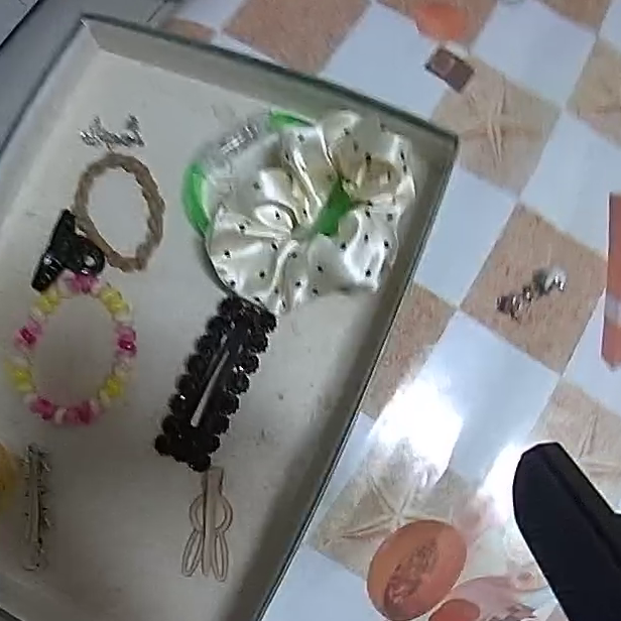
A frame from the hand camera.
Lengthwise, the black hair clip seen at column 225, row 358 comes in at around 8.1 cm.
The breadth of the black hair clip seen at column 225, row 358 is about 2.9 cm.
